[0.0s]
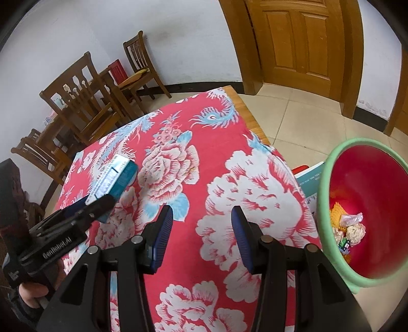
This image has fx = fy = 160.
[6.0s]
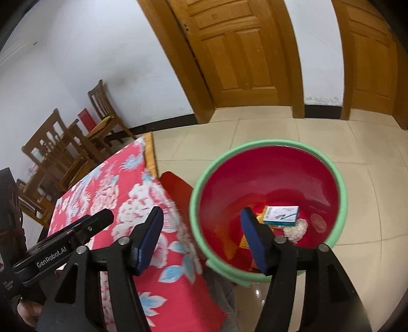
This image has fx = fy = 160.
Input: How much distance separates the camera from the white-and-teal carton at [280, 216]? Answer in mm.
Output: roughly 349 millimetres
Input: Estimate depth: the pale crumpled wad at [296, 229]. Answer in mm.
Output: roughly 323 millimetres
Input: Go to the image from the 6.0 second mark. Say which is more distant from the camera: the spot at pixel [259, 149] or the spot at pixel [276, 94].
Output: the spot at pixel [276, 94]
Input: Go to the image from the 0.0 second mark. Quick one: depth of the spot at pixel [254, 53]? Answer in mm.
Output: roughly 1021 millimetres
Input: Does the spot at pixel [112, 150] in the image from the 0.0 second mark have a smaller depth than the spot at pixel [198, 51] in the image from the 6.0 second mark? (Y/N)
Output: Y
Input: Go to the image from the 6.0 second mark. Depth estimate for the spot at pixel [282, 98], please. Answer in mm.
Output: roughly 1189 millimetres
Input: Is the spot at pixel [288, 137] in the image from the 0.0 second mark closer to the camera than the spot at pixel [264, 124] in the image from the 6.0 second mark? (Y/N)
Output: Y
